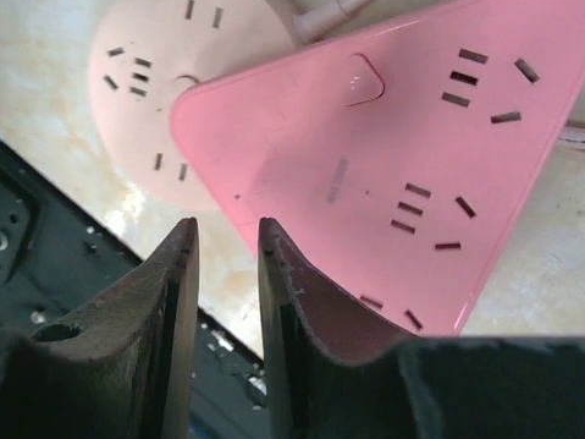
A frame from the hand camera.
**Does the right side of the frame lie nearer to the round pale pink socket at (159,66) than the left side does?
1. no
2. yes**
1.

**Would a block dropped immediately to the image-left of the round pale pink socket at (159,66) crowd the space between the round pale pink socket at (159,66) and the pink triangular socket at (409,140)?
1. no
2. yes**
1.

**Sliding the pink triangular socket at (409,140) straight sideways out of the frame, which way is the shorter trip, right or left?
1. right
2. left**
1.

